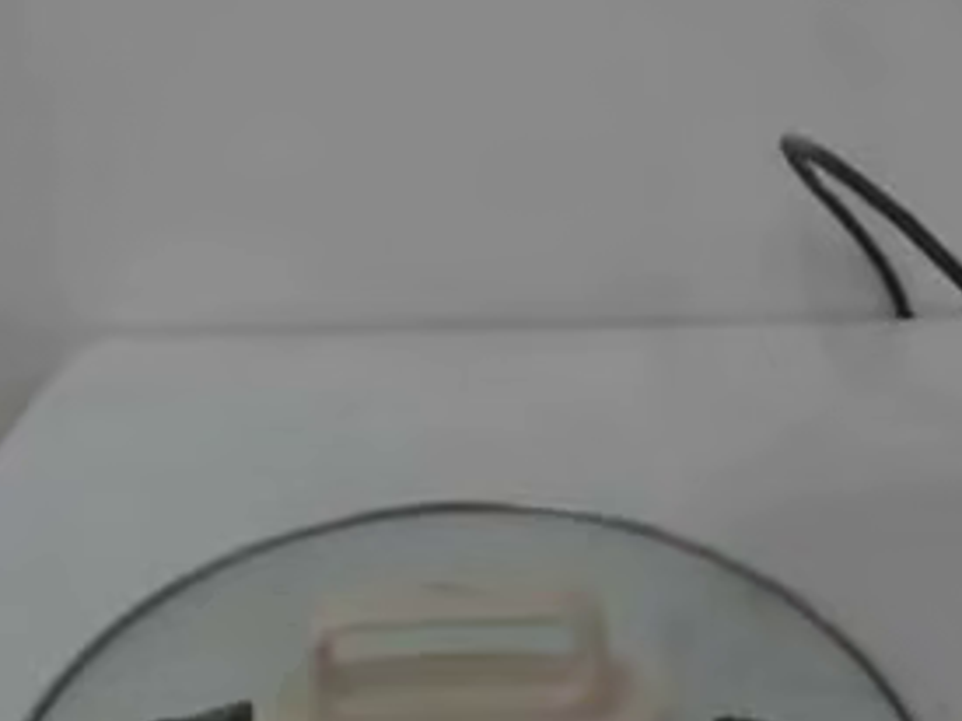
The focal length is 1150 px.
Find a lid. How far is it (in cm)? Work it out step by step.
Position in the image: (774, 677)
Opposite edges: (70, 663), (878, 678)
Size in pixels = √((878 − 70)² + (678 − 663)²) = 808 px
Actual size ≈ 27.1 cm
Depth = focal length × actual size ÷ size in pixels = 1150 × 27.1 ÷ 808 = 38.6 cm
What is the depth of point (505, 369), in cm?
57.0
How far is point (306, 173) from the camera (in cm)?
58.5
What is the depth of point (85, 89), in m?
0.570
